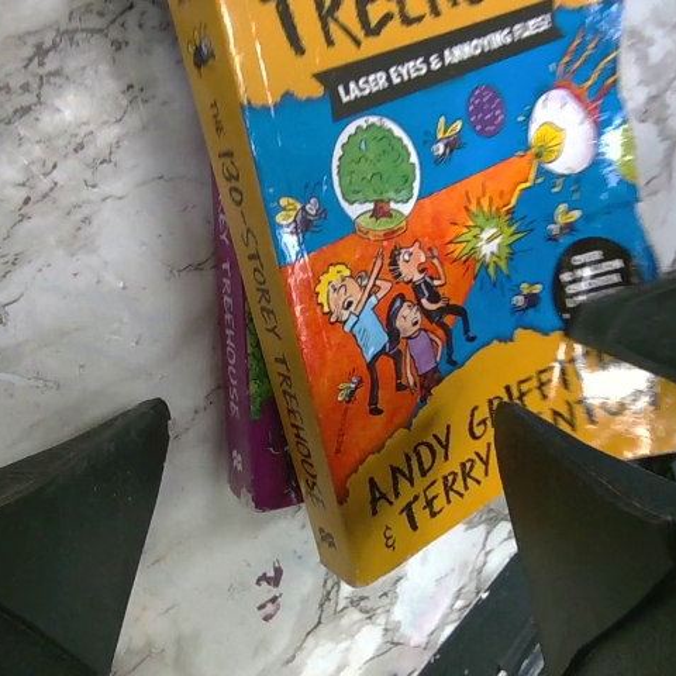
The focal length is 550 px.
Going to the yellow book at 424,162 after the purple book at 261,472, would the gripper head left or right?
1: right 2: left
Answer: 1
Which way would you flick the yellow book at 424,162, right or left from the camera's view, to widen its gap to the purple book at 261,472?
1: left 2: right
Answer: 2
